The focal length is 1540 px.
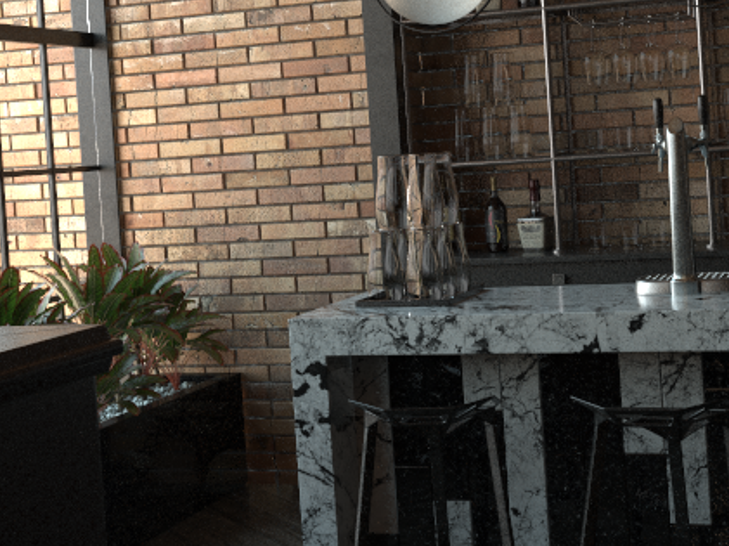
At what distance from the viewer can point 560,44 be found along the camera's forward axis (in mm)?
6130

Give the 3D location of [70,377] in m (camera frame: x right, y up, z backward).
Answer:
(-0.34, -0.12, -1.75)

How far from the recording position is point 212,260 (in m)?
6.34

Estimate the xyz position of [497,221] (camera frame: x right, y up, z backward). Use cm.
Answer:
(52, 21, -606)

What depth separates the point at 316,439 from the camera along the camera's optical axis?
4146 millimetres

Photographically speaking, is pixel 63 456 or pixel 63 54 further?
pixel 63 54

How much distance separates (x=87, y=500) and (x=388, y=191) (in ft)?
8.54

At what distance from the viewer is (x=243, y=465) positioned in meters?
6.30

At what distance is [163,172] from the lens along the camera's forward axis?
6349 mm

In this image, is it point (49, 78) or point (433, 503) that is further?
point (49, 78)

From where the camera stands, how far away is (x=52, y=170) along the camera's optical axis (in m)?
6.02

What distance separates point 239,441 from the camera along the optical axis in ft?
20.6

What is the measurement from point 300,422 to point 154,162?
2464 mm

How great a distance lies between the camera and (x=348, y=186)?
6092mm

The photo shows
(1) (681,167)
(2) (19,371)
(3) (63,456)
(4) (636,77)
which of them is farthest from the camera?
(4) (636,77)

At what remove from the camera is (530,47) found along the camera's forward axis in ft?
20.4

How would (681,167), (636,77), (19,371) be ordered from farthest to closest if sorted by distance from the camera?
1. (636,77)
2. (681,167)
3. (19,371)

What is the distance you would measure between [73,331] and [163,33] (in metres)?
4.65

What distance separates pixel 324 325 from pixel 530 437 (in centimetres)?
63

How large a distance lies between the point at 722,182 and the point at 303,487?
8.55ft

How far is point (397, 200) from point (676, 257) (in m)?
0.77

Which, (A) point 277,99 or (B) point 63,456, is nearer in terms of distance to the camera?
(B) point 63,456

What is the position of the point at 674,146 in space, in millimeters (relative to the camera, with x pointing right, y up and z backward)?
(818, 337, -4117)
